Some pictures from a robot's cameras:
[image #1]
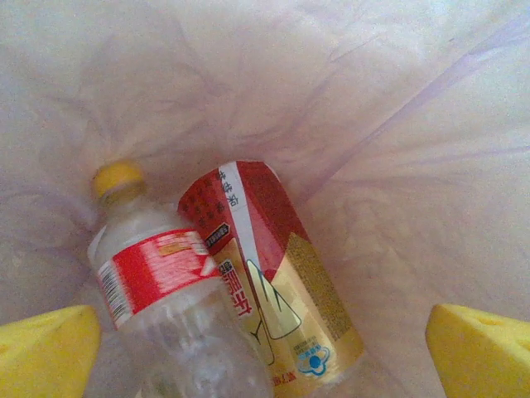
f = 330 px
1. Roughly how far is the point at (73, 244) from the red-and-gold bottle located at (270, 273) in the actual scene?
12.9 centimeters.
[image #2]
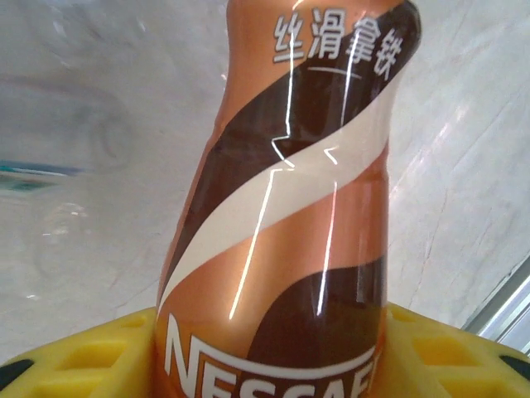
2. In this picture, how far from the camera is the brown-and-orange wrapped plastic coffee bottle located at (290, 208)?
5.9 centimeters.
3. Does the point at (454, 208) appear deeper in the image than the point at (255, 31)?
Yep.
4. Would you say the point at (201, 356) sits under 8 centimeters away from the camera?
Yep.
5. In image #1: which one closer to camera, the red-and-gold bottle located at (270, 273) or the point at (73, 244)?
The red-and-gold bottle located at (270, 273).
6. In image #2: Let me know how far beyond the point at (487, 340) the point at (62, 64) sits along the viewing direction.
14.8 centimeters.
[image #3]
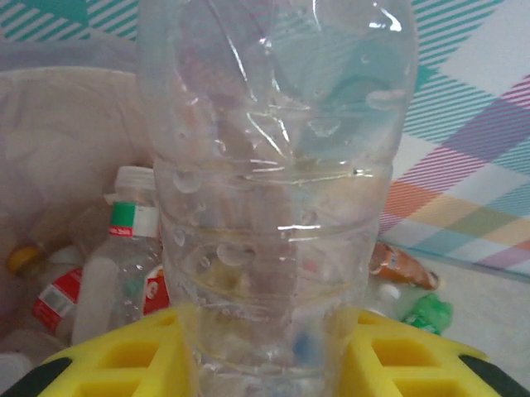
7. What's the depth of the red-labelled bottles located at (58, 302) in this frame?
30.6 centimeters.
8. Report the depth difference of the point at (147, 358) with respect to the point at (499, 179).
-41.2 centimeters.
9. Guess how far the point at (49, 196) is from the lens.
31.8 centimeters.
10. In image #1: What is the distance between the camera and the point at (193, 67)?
13.4 centimeters.
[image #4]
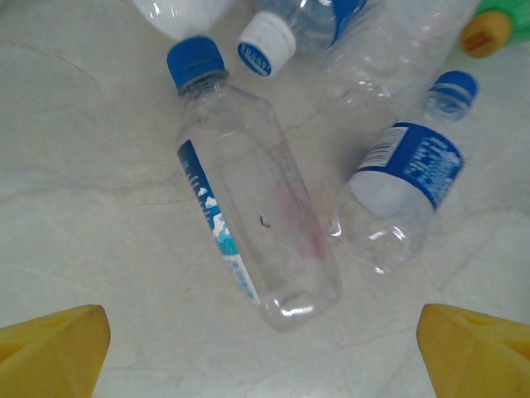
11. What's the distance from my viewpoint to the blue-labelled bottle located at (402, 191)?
18.8 centimeters.
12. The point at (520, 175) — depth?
28.9 centimeters.
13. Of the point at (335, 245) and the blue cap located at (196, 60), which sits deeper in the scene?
The point at (335, 245).
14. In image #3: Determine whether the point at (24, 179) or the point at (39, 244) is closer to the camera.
The point at (24, 179).
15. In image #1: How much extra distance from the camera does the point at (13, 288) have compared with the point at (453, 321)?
8.5 centimeters.
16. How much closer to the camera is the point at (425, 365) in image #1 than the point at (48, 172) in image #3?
11.3 centimeters.
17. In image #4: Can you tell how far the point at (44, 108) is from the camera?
18.8 centimeters.
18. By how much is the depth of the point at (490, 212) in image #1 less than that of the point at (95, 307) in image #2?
8.9 centimeters.
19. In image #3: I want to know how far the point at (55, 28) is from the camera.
32.8 centimeters.
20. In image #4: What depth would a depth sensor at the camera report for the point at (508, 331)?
7.2 centimeters.
